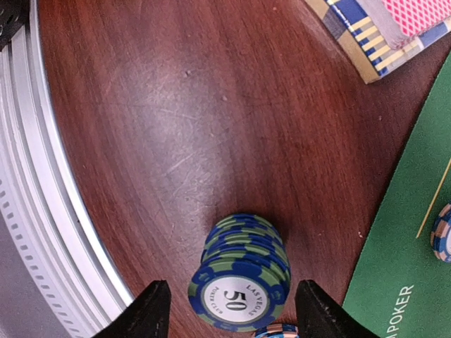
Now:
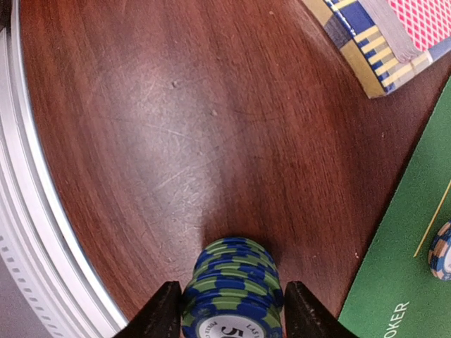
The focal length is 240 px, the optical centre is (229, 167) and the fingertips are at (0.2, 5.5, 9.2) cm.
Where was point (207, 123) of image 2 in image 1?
[218, 108]
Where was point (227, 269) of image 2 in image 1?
[236, 238]
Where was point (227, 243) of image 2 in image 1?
[237, 217]
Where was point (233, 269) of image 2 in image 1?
[242, 237]
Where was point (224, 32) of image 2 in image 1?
[232, 26]
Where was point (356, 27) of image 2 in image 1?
[350, 19]
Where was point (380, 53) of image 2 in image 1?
[372, 41]
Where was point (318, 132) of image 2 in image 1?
[320, 114]
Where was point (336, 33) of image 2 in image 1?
[333, 25]
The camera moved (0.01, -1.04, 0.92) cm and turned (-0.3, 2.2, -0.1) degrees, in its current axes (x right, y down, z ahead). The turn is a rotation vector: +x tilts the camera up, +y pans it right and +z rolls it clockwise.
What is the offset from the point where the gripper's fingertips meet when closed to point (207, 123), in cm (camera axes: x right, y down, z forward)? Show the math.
Same point in image 1: (218, 108)
Lens distortion: small
Corrected for the turn = (218, 108) rotated by (0.3, -2.2, 0.1) degrees = (209, 106)
Disparity in y = 106 - 123 = -17 px
Pixels from centre = 106 - 167 = -61 px
Depth = (focal length * move down - pixels from centre * move ahead) / disparity = (240 * (-1.04) - (-61) * 0.92) / (-17) = (-249.6 - (-56.12)) / (-17) = -193.48 / (-17) = 11.4 cm
Right of the camera = (x - centre x) * depth / focal length = (207 - 229) * 11.4 / 240 = -1.0 cm
Down from the camera = (y - centre y) * depth / focal length = (123 - 167) * 11.4 / 240 = -2.1 cm
From the fingertips = (right, down, depth) - fingertips = (-1.0, -2.1, 11.4) - (0.2, 5.5, 9.2) = (-1.2, -7.6, 2.2) cm
Between the fingers? no
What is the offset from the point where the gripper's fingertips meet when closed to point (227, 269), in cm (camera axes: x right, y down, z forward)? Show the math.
Same point in image 1: (236, 238)
Lens distortion: too large to triangulate
Depth by eye ≈ 8.5 cm
Right of the camera ≈ 0.0 cm
Down from the camera ≈ 3.9 cm
From the fingertips = (right, down, depth) - fingertips = (0.0, 3.9, 8.5) - (0.2, 5.5, 9.2) = (-0.2, -1.6, -0.7) cm
Between the fingers? maybe
